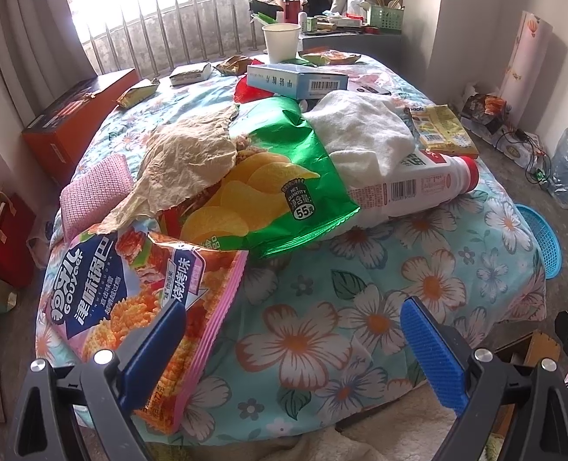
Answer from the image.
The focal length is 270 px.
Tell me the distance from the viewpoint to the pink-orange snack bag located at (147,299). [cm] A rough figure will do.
16 cm
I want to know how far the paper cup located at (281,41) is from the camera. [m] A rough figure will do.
0.42 m
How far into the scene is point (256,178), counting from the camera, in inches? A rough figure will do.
7 in
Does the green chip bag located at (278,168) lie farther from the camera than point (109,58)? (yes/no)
no
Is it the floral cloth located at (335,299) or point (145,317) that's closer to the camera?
point (145,317)
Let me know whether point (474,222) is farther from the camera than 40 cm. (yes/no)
no
